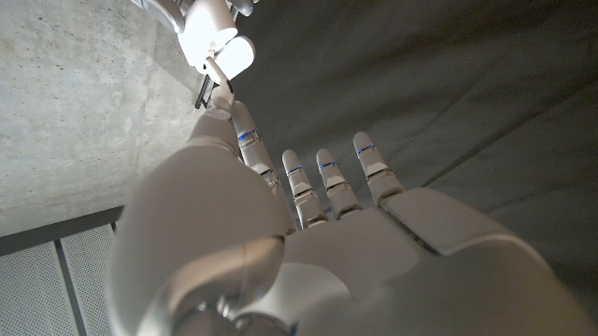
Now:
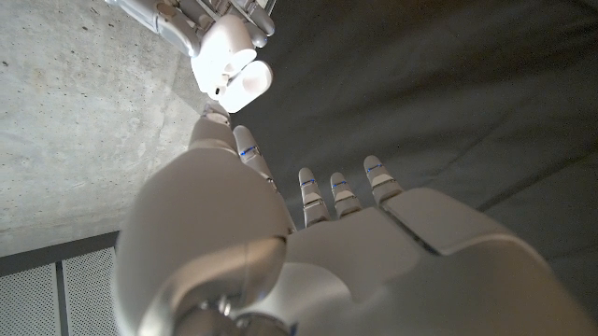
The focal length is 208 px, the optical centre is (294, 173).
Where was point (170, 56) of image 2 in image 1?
[148, 22]
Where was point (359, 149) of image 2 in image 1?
[347, 115]
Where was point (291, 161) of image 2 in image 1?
[281, 131]
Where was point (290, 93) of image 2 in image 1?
[277, 60]
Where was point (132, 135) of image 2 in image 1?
[116, 110]
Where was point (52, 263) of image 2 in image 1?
[51, 242]
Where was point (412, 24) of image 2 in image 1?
out of view
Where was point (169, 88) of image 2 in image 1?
[150, 58]
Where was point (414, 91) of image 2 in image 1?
[397, 55]
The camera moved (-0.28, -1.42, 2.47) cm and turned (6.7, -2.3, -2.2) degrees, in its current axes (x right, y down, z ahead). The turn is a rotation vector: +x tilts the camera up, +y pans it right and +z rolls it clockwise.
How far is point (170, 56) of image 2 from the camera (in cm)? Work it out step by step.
Same point in image 1: (148, 22)
Lens distortion: small, but non-square pixels can throw off triangulation
Depth ≈ 67.6 cm
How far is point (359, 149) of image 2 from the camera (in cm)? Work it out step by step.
Same point in image 1: (347, 115)
Lens distortion: small
With the camera's turn undone = (347, 115) rotated by (-6.7, 2.3, 2.2) degrees = (356, 142)
Shift in y = 142 − 149 = -7 px, too small to triangulate
Depth ≈ 51.4 cm
